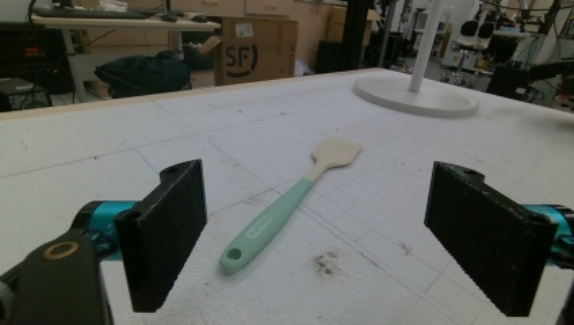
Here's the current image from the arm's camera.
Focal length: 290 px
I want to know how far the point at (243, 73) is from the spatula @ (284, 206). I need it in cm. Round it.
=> 199 centimeters
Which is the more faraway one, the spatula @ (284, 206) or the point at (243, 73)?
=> the point at (243, 73)
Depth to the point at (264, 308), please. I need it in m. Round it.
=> 0.15 meters
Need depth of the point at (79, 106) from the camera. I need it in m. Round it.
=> 0.37 meters
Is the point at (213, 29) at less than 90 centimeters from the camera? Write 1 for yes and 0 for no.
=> 0
